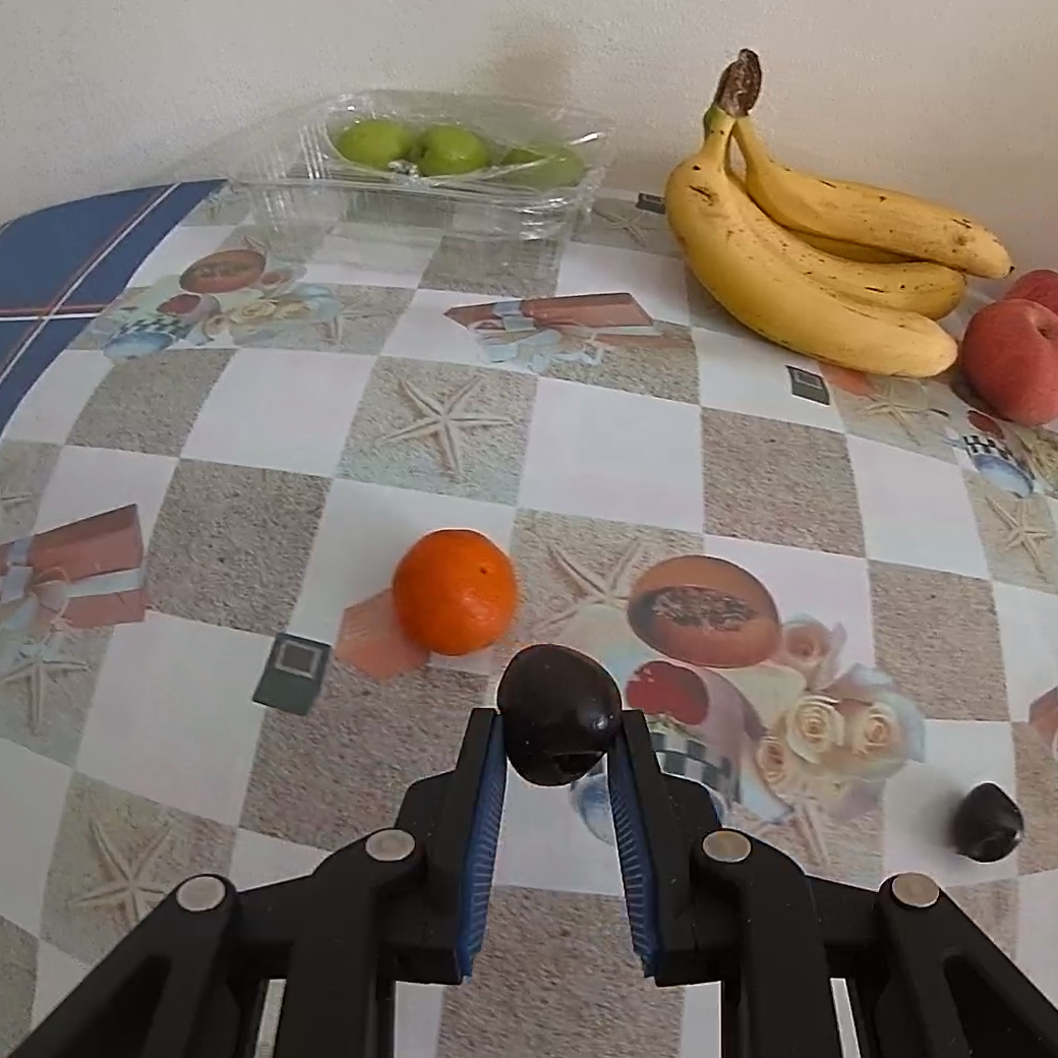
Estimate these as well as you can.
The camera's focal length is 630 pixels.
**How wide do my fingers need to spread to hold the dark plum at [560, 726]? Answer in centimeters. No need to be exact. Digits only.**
2

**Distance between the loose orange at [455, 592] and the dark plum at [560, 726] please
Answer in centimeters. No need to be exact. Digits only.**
7

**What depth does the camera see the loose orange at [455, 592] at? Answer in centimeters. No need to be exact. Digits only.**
17

